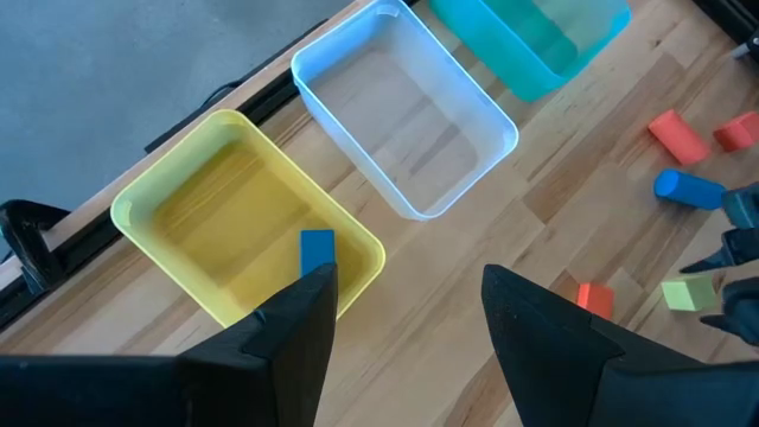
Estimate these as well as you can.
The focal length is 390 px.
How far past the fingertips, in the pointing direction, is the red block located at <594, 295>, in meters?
0.234m

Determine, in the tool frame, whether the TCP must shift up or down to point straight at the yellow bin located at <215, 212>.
Down

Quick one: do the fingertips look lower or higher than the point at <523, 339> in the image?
Higher

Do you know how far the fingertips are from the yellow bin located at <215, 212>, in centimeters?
29.4cm

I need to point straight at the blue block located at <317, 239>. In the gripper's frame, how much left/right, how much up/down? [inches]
Left 2.7in and down 3.0in

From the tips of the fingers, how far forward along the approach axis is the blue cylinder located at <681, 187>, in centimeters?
29.5cm

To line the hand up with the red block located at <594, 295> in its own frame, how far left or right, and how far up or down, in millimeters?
Right 200mm and down 148mm

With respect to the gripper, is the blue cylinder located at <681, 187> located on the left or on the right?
Right

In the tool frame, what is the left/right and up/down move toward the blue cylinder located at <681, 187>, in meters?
Right 0.306m and down 0.053m

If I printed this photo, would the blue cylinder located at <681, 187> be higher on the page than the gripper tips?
Yes

